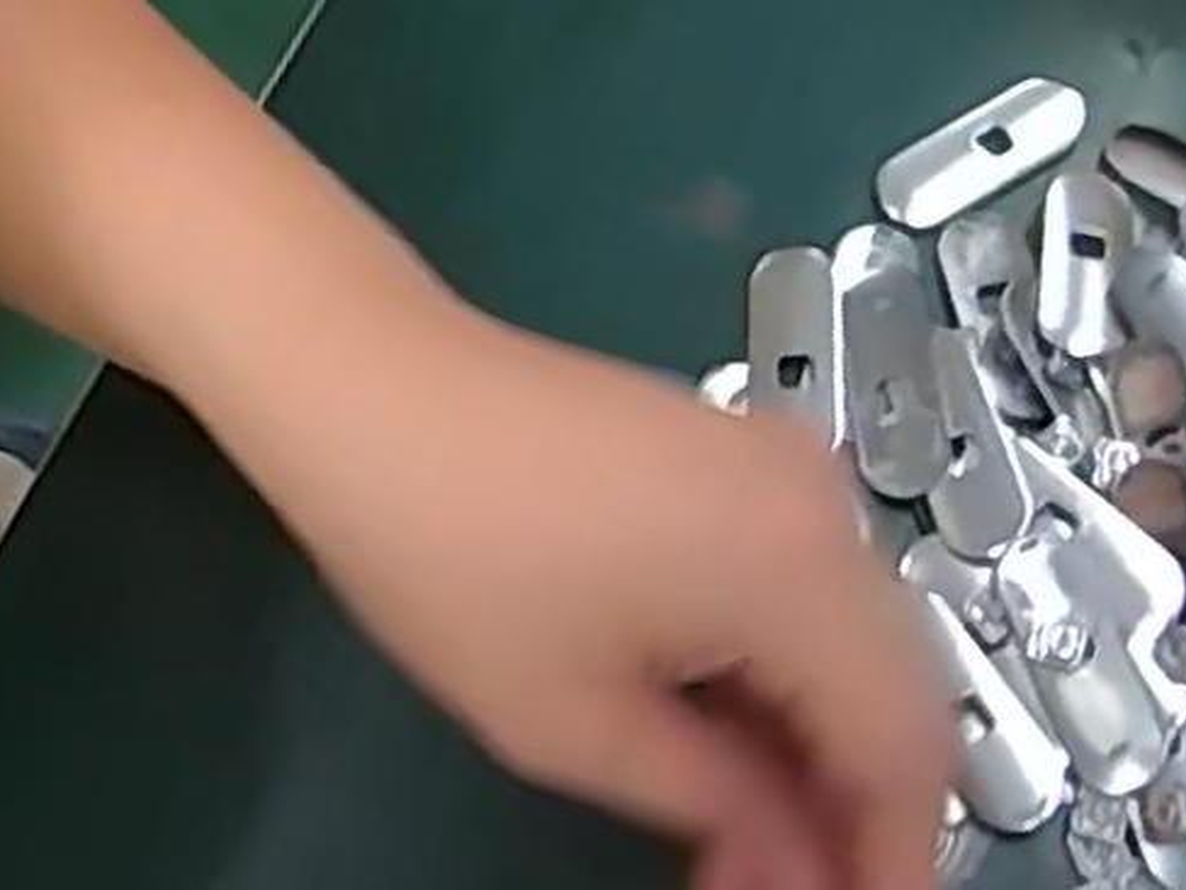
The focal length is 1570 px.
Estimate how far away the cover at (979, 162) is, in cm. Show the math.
Edge pixels: (880, 211), (1081, 93)
Actual span ≈ 5.1 cm
Span in pixels = √((1081 − 880)² + (211 − 93)²) = 233 px
Depth = focal length × actual span ÷ span in pixels = 1570 × 5.1 ÷ 233 = 34.4 cm
